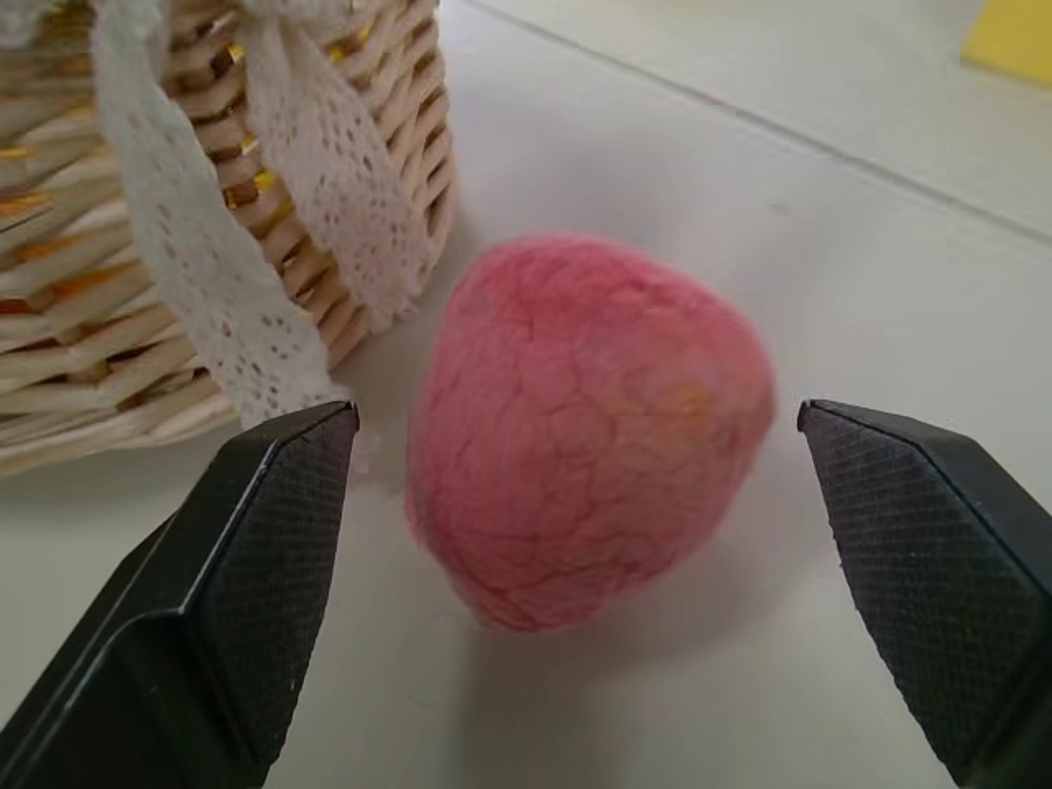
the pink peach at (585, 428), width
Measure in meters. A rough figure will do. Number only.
0.05
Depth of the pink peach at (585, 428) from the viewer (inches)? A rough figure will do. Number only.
3
